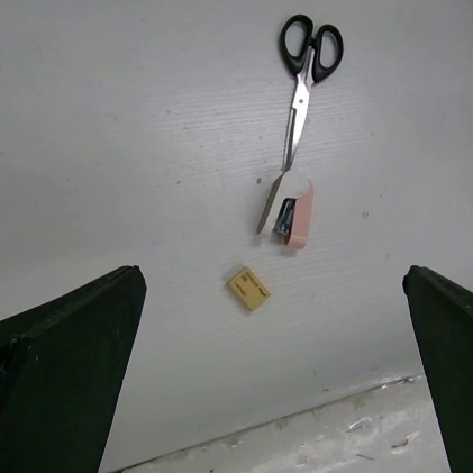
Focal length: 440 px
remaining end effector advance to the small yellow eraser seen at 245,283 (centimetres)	11
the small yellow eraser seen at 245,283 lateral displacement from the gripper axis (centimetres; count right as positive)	-3
